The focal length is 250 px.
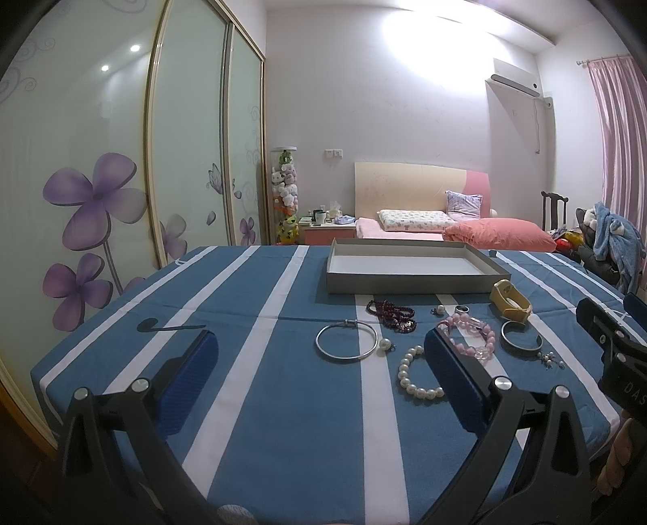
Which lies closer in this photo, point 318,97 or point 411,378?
point 411,378

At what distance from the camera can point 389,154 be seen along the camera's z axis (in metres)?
2.20

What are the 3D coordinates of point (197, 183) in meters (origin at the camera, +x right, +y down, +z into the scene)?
(-0.701, -0.447, 1.210)

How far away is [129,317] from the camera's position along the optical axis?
29.8 cm

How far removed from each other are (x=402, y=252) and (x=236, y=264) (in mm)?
370

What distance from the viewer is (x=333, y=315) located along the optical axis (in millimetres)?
327

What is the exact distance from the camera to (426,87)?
191.3cm

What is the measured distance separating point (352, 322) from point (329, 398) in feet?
0.40

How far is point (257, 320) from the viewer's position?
315 millimetres

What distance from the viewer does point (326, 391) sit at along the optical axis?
0.671ft

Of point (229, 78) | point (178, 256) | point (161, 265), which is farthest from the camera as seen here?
point (229, 78)

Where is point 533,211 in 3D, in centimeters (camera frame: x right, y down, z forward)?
(258.7, -64.4, 219.5)

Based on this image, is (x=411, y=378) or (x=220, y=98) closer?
(x=411, y=378)

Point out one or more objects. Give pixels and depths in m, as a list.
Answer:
- blue-and-white striped tablecloth [283, 404]: 0.188 m
- single loose pearl [384, 344]: 0.254 m

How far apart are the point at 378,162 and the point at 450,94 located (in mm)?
1172

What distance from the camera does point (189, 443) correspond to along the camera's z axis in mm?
137

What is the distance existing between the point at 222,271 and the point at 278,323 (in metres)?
0.23

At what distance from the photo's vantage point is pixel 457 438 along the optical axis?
138mm
